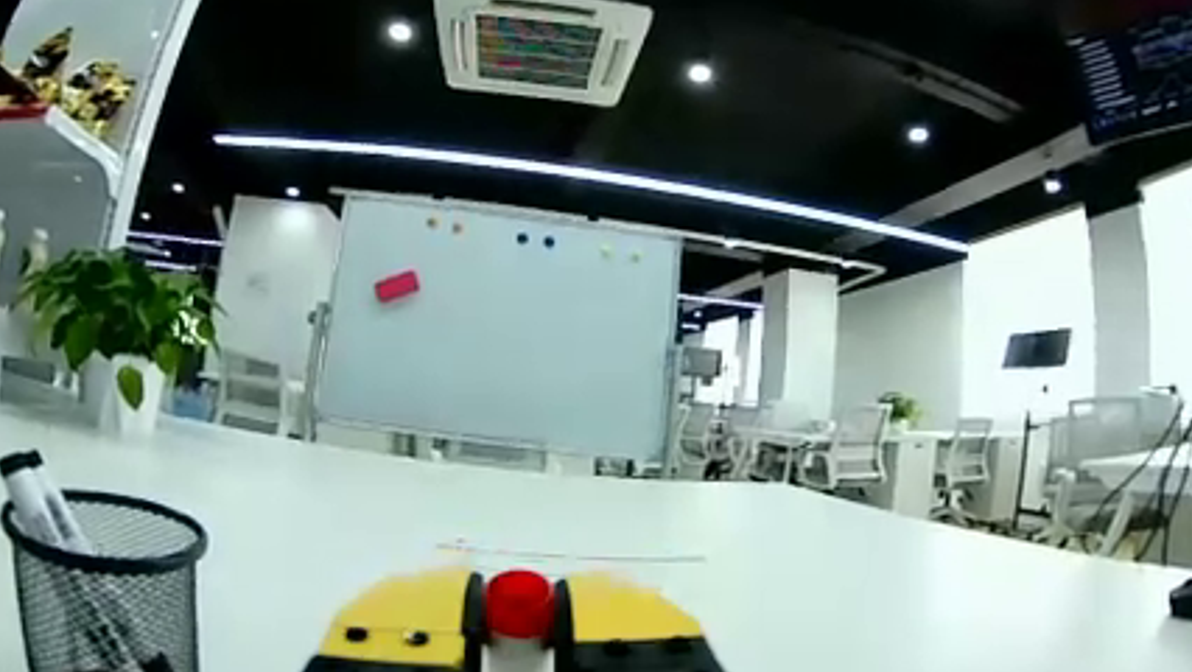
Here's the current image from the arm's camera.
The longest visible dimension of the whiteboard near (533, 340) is 863 mm.
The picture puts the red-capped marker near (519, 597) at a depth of 97 mm.
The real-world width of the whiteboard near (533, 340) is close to 561 mm.
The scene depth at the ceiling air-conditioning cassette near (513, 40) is 2583 mm.
